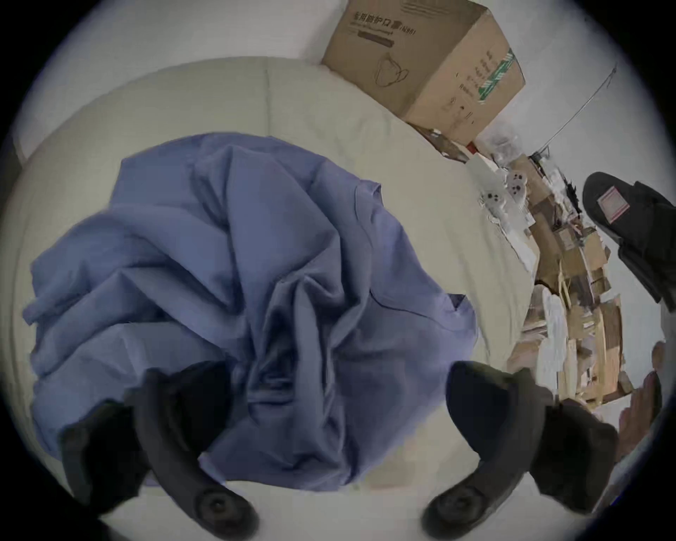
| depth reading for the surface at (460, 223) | 0.303 metres. |
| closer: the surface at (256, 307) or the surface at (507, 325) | The surface at (256, 307). |
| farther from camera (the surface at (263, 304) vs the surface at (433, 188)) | The surface at (433, 188). |
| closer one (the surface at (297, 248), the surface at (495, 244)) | The surface at (297, 248). |
